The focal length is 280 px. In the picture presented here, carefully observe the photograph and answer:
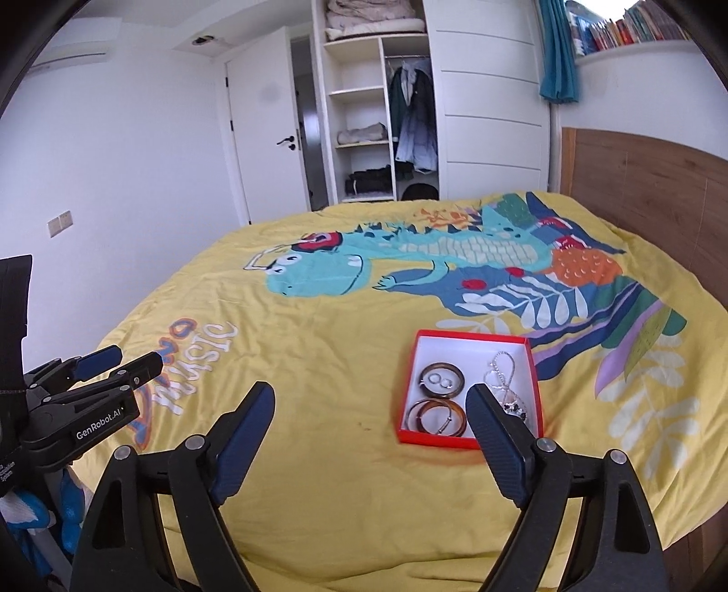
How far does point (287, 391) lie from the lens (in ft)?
1.489

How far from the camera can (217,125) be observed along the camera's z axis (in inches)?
72.53

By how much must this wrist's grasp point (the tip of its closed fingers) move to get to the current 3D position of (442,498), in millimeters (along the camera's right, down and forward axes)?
(85, 188, 145)

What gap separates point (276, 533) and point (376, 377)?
0.976ft

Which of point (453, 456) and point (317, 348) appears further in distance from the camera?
point (317, 348)

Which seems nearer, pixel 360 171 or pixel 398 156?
pixel 398 156

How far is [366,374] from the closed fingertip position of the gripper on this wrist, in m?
0.352

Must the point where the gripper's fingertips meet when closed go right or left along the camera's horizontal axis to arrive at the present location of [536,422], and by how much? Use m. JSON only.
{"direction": "right", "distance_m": 0.237}

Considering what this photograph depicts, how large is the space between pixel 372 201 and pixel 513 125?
41.93 inches

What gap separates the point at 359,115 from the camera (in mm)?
1760

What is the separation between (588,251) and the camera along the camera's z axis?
0.614 metres

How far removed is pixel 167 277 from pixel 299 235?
4.005 ft

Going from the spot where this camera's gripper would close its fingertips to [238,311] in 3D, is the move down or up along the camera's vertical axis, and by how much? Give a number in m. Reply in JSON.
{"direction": "up", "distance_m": 0.036}

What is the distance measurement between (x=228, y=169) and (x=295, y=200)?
0.878 meters

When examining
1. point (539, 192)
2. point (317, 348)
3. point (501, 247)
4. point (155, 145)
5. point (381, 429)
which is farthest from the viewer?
point (155, 145)

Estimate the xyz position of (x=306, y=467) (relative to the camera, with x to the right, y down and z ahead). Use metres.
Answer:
(-0.087, 0.212, 0.331)

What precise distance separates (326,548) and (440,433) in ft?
0.718

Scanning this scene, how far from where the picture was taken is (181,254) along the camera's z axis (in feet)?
5.634

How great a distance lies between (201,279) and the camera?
2.854ft

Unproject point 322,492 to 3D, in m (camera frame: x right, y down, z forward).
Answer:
(-0.061, 0.231, 0.300)

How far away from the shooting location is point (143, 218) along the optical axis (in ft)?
4.278

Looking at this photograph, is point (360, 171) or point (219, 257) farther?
point (360, 171)

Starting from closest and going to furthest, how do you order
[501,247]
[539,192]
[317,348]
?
[317,348]
[501,247]
[539,192]

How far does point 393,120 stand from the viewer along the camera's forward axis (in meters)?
1.456

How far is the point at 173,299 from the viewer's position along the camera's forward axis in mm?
784

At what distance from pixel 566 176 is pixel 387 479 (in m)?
1.650

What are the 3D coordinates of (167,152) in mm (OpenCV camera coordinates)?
(-1465, -1145, 1383)
